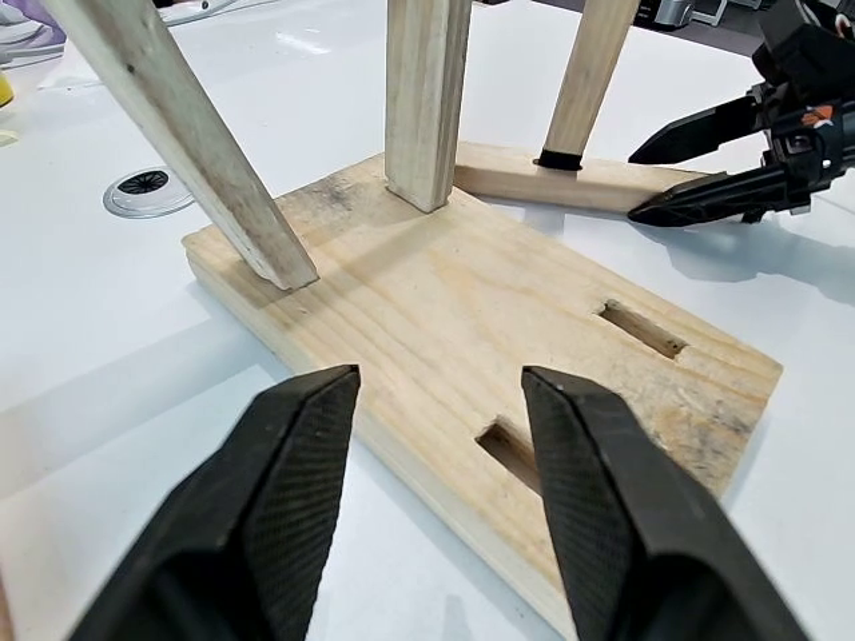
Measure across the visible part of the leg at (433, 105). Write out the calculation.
True size ~ 3.8 cm
Edges: (386, 105), (460, 106)
Size in the image = sqrt((460 - 386)**2 + (106 - 105)**2) = 74 px
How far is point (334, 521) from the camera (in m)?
0.08
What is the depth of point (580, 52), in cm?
22.7
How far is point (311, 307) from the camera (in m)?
0.17
